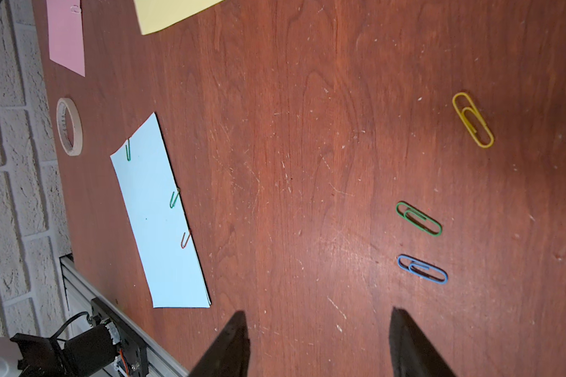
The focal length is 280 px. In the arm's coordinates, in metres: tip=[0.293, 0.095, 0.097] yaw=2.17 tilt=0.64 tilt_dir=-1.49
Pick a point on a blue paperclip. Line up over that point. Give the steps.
Blue paperclip: at (418, 266)
Spot straight below the gripper: (404, 236)
Gap right in the picture ≈ 0.009 m
Gap up in the picture ≈ -0.016 m
Picture right, in the arm's axes = (cos(yaw), sin(yaw)) = (cos(2.17), sin(2.17)) = (-0.564, 0.826)
Picture up, in the arm's axes = (-sin(yaw), cos(yaw)) = (-0.826, -0.564)
Move = gap right * picture right + gap up * picture up = 0.009 * (-0.564, 0.826) + (-0.016) * (-0.826, -0.564) = (0.008, 0.016) m
New position = tip + move = (0.293, 0.095) + (0.008, 0.016) = (0.301, 0.111) m
Distance to move = sqrt(0.008^2 + 0.016^2) = 0.018 m
Lined up before the move (within 0.02 m)? 0.018 < 0.02, so yes
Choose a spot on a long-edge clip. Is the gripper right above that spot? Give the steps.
Long-edge clip: at (471, 108)
Spot straight below the gripper: (404, 236)
Gap right in the picture ≈ 0.030 m
Gap up in the picture ≈ 0.070 m
Picture right, in the arm's axes = (cos(yaw), sin(yaw)) = (cos(2.17), sin(2.17)) = (-0.564, 0.826)
Picture up, in the arm's axes = (-sin(yaw), cos(yaw)) = (-0.826, -0.564)
Move = gap right * picture right + gap up * picture up = 0.030 * (-0.564, 0.826) + 0.070 * (-0.826, -0.564) = (-0.075, -0.015) m
New position = tip + move = (0.293, 0.095) + (-0.075, -0.015) = (0.218, 0.080) m
Distance to move = sqrt((-0.075)^2 + (-0.015)^2) = 0.076 m
Lined up (within 0.02 m)? 0.076 >= 0.02, so no
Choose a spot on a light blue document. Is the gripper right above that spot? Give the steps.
Light blue document: at (172, 270)
Spot straight below the gripper: (404, 236)
Gap right in the picture ≈ -0.275 m
Gap up in the picture ≈ -0.104 m
Picture right, in the arm's axes = (cos(yaw), sin(yaw)) = (cos(2.17), sin(2.17)) = (-0.564, 0.826)
Picture up, in the arm's axes = (-sin(yaw), cos(yaw)) = (-0.826, -0.564)
Move = gap right * picture right + gap up * picture up = -0.275 * (-0.564, 0.826) + (-0.104) * (-0.826, -0.564) = (0.241, -0.168) m
New position = tip + move = (0.293, 0.095) + (0.241, -0.168) = (0.534, -0.073) m
Distance to move = sqrt(0.241^2 + (-0.168)^2) = 0.294 m
Lined up (within 0.02 m)? 0.294 >= 0.02, so no
